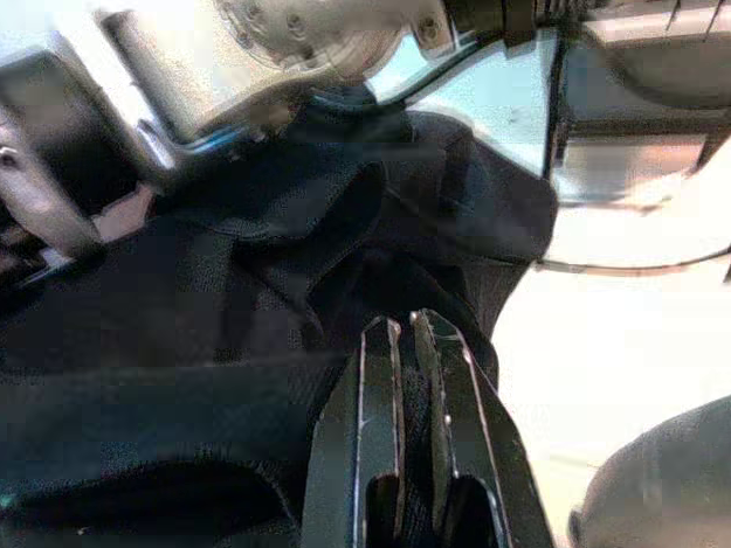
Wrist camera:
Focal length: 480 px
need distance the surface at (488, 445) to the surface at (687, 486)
about 266 millimetres
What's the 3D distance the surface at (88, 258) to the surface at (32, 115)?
about 39 millimetres
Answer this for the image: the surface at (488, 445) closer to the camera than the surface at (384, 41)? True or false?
true
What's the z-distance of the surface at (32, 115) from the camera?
about 114 millimetres
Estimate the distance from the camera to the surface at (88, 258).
about 133 millimetres
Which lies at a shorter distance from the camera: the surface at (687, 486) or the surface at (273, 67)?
the surface at (273, 67)
